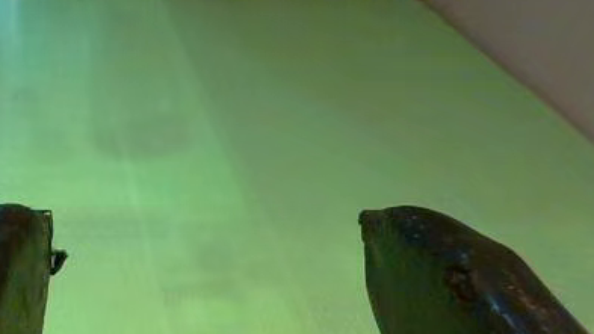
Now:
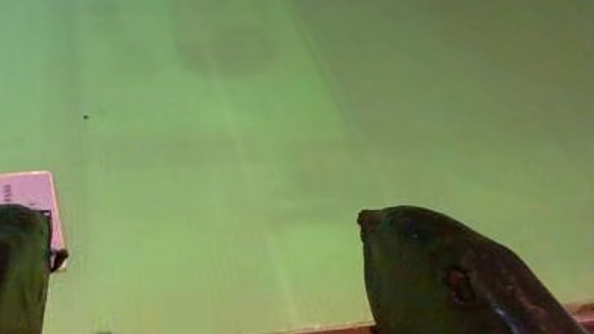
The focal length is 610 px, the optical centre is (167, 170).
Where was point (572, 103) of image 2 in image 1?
[462, 188]
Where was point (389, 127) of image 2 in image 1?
[289, 208]
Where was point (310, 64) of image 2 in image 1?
[219, 150]
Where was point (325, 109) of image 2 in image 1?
[229, 190]
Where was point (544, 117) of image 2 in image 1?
[436, 200]
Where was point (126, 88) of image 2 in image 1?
[38, 169]
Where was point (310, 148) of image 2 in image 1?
[211, 226]
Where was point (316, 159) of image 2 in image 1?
[216, 236]
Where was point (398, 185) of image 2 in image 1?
[293, 260]
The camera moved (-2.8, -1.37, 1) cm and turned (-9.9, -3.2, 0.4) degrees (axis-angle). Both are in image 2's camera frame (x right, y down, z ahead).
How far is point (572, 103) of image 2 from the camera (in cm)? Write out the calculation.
In image 1: (462, 188)
Lens distortion: small
With the camera's turn undone = (462, 188) rotated by (9.9, 3.2, -0.4) degrees = (508, 79)
Disparity in x = 508 − 572 = -64 px
Pixels from centre = 508 − 167 = 341 px
Depth = (focal length × move right − pixels from centre × move ahead) / disparity = (610 × (-2.8) − 341 × 1) / (-64) = (-1708 − 341) / (-64) = -2049 / (-64) = 32.0 cm
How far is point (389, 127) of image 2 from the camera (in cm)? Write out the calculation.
In image 1: (289, 208)
Lens distortion: small
With the camera's turn undone = (289, 208) rotated by (9.9, 3.2, -0.4) degrees = (325, 101)
Disparity in x = 325 − 389 = -64 px
Pixels from centre = 325 − 167 = 158 px
Depth = (focal length × move right − pixels from centre × move ahead) / disparity = (610 × (-2.8) − 158 × 1) / (-64) = (-1708 − 158) / (-64) = -1866 / (-64) = 29.2 cm
